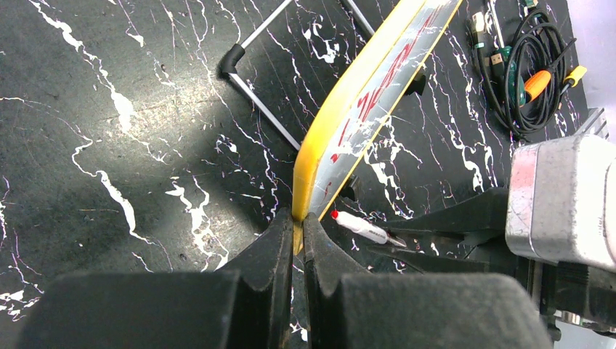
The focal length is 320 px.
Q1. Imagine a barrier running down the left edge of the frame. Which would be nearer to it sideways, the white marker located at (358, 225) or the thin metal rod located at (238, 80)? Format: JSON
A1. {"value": "the thin metal rod"}

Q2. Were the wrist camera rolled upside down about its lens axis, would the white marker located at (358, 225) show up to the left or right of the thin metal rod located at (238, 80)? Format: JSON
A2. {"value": "left"}

